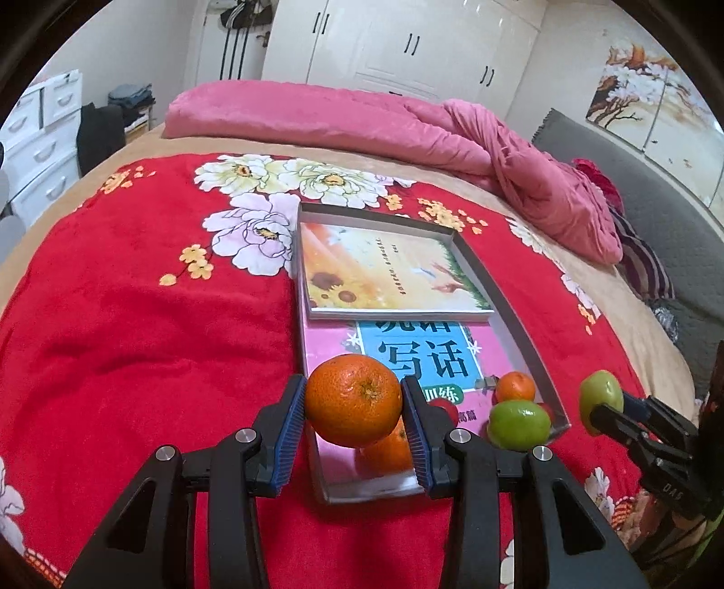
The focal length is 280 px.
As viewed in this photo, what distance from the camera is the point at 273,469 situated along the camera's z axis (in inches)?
2.65

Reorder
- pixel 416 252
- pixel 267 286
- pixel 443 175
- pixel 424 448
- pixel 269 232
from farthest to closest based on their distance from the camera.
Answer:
pixel 443 175, pixel 416 252, pixel 269 232, pixel 267 286, pixel 424 448

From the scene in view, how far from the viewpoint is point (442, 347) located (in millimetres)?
247

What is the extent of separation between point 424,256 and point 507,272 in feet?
0.483

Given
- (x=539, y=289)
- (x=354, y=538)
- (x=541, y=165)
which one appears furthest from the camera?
(x=541, y=165)

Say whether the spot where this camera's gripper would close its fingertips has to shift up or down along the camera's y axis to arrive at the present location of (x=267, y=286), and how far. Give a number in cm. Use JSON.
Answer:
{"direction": "up", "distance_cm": 5.6}

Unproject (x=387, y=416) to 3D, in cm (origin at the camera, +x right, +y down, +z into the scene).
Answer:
(1.2, 4.0, 9.9)

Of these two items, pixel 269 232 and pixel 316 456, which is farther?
pixel 269 232

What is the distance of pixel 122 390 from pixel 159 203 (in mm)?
241

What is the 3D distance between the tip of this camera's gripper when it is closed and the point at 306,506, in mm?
86

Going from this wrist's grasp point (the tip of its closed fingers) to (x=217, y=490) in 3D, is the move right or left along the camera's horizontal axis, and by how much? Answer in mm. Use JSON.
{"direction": "left", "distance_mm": 34}

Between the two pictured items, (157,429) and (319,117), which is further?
(319,117)

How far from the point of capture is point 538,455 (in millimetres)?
61

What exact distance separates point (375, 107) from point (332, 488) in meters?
0.835

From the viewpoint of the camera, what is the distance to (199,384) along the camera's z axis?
0.172 meters

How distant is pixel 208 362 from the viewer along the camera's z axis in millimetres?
185

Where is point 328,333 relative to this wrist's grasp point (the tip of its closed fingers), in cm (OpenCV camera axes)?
(-2.2, -1.6, 9.5)

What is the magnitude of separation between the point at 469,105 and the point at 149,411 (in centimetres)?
116.5

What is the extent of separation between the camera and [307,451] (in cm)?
15.9

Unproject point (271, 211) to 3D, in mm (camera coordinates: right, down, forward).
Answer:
(-104, -121, 316)

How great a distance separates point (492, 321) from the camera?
11.48 inches

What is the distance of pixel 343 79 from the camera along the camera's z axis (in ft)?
5.912

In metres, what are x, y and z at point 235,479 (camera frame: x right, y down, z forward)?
(-0.031, 0.043, 0.057)

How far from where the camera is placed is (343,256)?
0.941 feet

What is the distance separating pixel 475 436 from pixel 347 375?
1.96 inches
